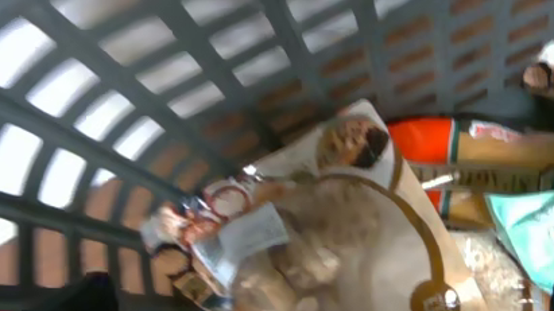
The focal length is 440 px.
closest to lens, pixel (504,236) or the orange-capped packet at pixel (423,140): pixel (504,236)
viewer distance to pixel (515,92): 0.278 m
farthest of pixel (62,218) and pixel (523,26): pixel (523,26)
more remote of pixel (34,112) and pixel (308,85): pixel (308,85)
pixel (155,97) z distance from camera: 0.194 m
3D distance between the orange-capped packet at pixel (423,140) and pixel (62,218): 0.193 m
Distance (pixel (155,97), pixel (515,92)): 0.227 m
